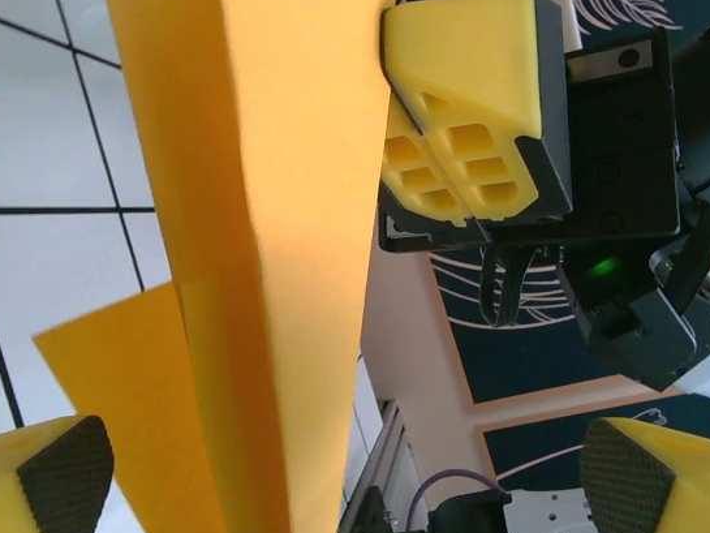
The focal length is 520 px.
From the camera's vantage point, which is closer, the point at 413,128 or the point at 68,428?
the point at 68,428

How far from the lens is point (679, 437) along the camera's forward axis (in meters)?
0.08

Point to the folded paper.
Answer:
(276, 198)

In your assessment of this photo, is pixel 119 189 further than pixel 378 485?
No

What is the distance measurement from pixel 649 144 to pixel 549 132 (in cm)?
5.3

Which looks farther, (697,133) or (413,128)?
(697,133)

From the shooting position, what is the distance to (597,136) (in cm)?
15.8

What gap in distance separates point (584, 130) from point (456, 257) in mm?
582

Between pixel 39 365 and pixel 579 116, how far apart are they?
236 mm

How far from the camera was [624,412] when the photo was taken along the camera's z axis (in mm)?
712

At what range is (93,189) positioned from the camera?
0.928 feet

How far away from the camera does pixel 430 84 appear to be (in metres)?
0.11

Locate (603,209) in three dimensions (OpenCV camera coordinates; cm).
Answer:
(7.5, -1.7, 15.6)

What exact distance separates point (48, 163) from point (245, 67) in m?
0.24

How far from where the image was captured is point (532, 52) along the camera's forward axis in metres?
0.11

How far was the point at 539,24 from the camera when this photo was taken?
0.12 metres

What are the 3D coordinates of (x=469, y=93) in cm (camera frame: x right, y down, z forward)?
(2.4, -3.6, 10.8)

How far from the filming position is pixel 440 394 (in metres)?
0.77
